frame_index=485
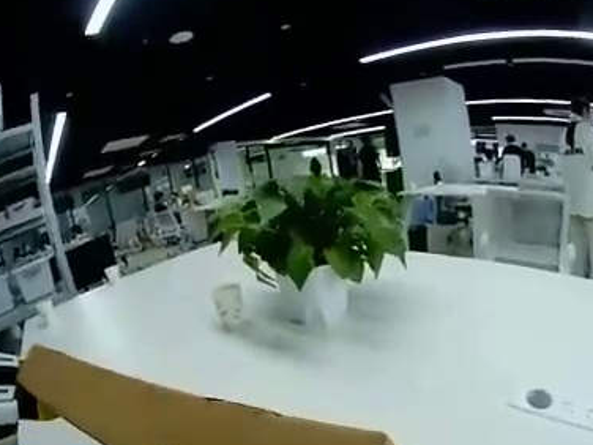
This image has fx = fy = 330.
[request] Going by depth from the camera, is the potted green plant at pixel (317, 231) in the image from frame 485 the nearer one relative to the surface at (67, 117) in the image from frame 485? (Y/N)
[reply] Y
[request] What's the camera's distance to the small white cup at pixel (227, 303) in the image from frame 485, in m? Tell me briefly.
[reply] 0.69 m from the camera.
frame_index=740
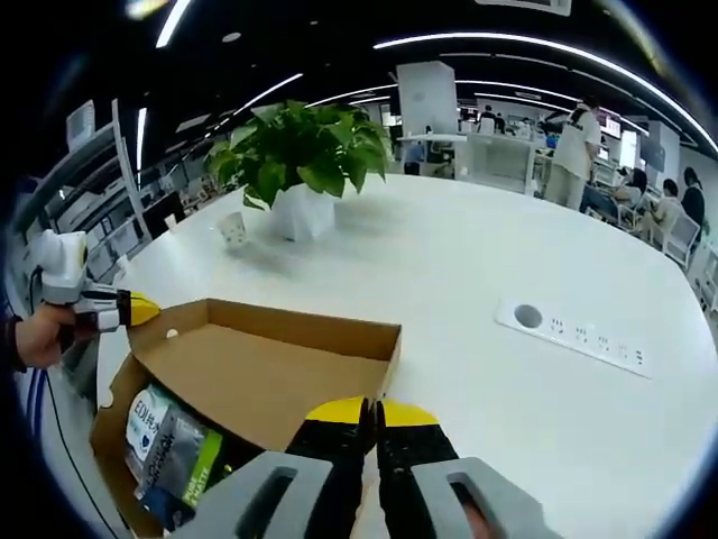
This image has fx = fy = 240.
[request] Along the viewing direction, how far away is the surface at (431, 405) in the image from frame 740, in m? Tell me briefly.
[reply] The depth is 0.20 m.
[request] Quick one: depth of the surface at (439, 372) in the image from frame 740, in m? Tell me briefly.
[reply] Depth: 0.23 m.
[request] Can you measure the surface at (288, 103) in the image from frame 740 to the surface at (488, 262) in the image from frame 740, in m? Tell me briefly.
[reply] Roughly 0.44 m.
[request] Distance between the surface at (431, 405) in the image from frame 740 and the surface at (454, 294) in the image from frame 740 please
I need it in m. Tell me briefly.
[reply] It comes to 0.16 m.
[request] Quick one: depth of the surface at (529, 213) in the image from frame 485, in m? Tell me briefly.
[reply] Around 1.42 m.
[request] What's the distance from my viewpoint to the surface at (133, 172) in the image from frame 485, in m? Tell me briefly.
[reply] Somewhere near 5.72 m.
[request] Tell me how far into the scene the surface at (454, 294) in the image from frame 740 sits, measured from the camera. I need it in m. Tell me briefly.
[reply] 0.31 m, roughly.
